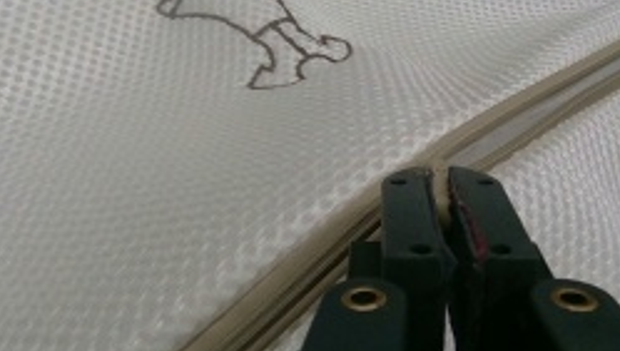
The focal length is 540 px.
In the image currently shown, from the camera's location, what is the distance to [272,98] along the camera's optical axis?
0.706 feet

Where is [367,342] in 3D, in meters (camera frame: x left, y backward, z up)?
(-0.007, -0.065, -0.020)

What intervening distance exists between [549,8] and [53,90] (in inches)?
8.23

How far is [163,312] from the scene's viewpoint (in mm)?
126

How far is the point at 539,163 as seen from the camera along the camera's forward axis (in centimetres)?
16.0

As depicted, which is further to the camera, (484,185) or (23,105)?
(23,105)

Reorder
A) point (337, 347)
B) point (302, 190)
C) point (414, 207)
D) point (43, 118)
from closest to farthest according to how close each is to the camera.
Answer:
point (337, 347), point (414, 207), point (302, 190), point (43, 118)

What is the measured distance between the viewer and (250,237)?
14.1 centimetres

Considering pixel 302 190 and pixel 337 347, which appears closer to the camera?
pixel 337 347

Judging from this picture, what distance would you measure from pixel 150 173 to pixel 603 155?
0.152 metres

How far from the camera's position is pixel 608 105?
0.171 metres

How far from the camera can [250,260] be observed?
0.435 feet

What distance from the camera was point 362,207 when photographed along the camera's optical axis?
0.442 feet

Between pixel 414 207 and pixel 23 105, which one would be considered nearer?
pixel 414 207

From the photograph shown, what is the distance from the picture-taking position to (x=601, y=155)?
16.5 centimetres

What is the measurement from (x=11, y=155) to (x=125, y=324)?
0.356 ft

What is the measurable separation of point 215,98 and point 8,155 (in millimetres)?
74

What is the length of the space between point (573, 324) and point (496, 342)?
14mm

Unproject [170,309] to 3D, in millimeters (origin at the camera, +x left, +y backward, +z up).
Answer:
(30, -125, -30)

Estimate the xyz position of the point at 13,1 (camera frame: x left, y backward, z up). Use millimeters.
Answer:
(111, -222, 66)

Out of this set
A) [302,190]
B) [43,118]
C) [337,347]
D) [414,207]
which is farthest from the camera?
[43,118]

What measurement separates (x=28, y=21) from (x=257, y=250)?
5.90 inches

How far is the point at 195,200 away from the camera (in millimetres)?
174
